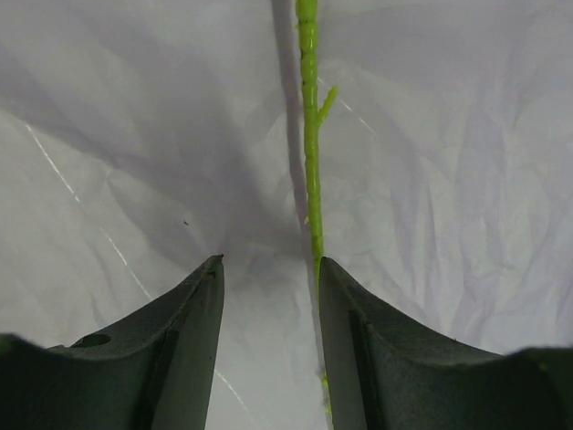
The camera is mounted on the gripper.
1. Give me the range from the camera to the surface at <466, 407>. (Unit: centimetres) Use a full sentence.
The camera is separated from the surface at <466, 407> by 4.4 cm.
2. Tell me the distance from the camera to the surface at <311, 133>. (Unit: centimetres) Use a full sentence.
In this image, the depth of the surface at <311, 133> is roughly 14.6 cm.
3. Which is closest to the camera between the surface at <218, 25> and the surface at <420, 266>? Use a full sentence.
Weighing the surface at <218, 25> against the surface at <420, 266> for camera distance, the nearer is the surface at <218, 25>.
